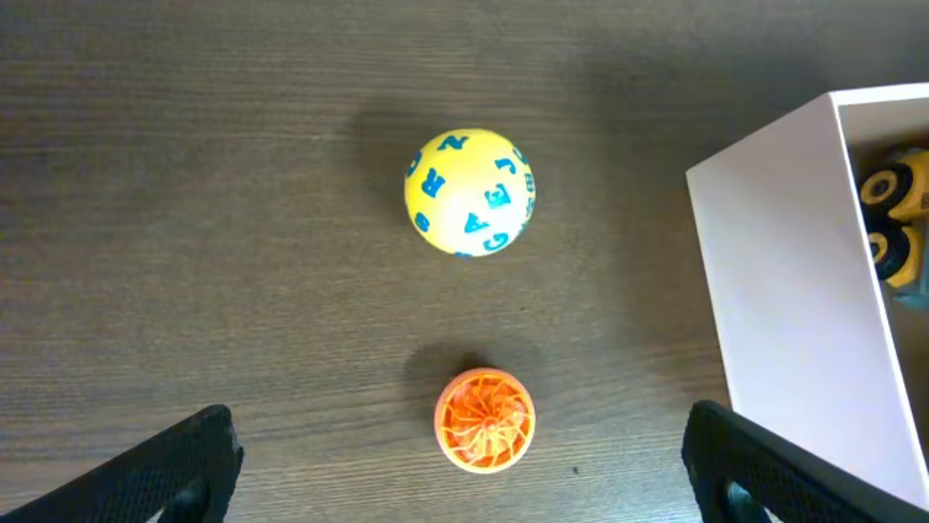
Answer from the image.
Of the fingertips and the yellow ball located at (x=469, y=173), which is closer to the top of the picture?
The yellow ball located at (x=469, y=173)
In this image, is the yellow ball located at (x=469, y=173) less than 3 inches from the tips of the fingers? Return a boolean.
False
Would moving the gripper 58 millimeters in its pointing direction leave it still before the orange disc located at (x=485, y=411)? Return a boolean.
True
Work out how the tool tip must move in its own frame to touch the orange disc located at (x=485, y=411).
Right: 0.4 inches, down: 3.9 inches, forward: 4.3 inches
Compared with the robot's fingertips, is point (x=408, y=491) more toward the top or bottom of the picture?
Bottom
